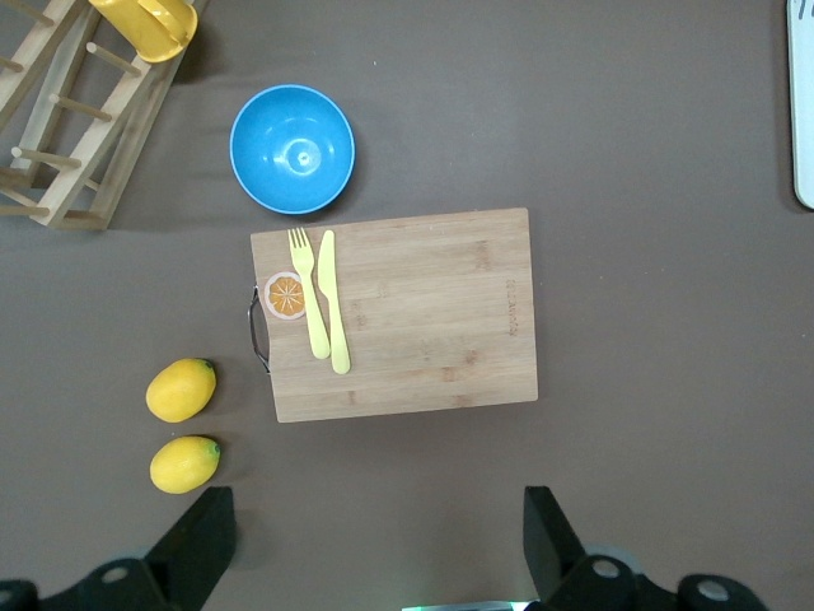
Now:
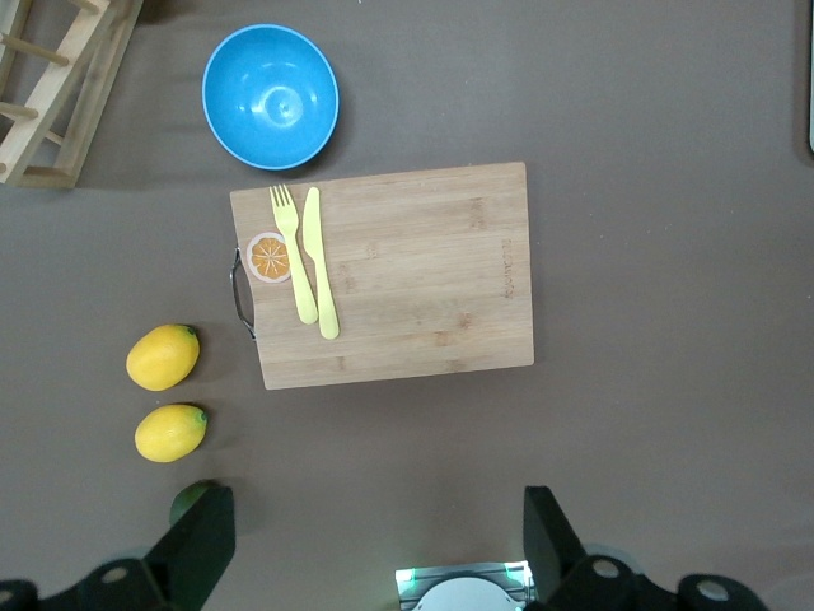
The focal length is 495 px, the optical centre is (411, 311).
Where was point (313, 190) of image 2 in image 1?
[328, 233]
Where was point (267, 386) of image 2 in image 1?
[280, 419]
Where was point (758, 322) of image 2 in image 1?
[756, 361]
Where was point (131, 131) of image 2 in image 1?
[162, 178]
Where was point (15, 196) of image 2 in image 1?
[52, 237]
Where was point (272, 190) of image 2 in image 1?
[290, 232]
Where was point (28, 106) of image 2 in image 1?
[73, 157]
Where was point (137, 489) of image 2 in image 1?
[149, 521]
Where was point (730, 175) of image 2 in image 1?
[722, 220]
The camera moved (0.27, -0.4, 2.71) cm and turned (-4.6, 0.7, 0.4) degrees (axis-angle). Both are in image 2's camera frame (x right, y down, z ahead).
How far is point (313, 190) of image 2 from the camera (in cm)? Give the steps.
Same point in image 1: (328, 233)
Lens distortion: small
Corrected for the turn = (328, 233) rotated by (4.6, -0.7, -0.4) degrees = (320, 192)
Shift in x = 320 - 313 = 7 px, too small to triangulate
Estimated depth: about 54.3 cm
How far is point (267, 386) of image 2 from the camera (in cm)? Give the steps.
Same point in image 1: (280, 419)
Lens distortion: small
Corrected for the turn = (280, 419) rotated by (4.6, -0.7, -0.4) degrees = (276, 379)
Shift in x = 276 - 267 = 9 px, too small to triangulate
Estimated depth: about 59.9 cm
